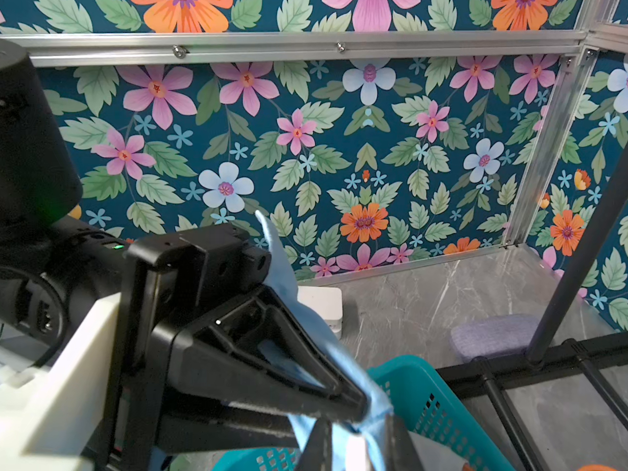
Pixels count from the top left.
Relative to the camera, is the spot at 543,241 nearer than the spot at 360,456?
no
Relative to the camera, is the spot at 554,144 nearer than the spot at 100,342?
no
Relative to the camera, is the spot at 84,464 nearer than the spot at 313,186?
yes
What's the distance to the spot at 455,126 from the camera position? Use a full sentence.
The distance from the camera to the spot at 455,126 is 59.6cm.
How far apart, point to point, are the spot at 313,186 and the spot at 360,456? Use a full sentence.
Going straight from the spot at 313,186 to the spot at 360,456 covers 56.0cm.
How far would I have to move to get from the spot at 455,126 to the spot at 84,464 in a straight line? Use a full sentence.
In the real scene, the spot at 455,126 and the spot at 84,464 are separated by 64.9cm, point to point.
